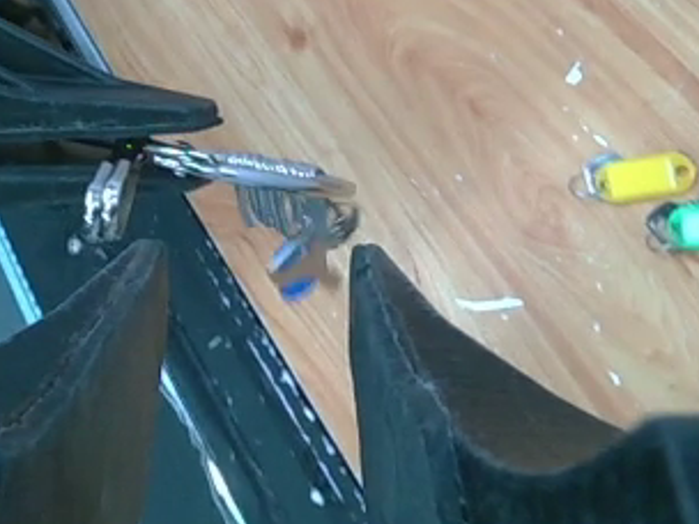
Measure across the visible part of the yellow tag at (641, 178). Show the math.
Physical size ≈ 5.1 cm
Endpoints: (594, 185), (696, 171)
Size in the image = √((696 − 594)² + (185 − 171)²) = 103 px
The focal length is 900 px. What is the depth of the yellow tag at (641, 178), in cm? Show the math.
Depth = focal length × physical size / size in the image = 900 × 5.1 / 103 = 44.6 cm
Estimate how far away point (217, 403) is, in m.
0.511
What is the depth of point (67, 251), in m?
0.579
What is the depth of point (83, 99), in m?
0.192
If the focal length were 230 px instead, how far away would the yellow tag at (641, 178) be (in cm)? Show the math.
Depth = focal length × physical size / size in the image = 230 × 5.1 / 103 = 11.4 cm
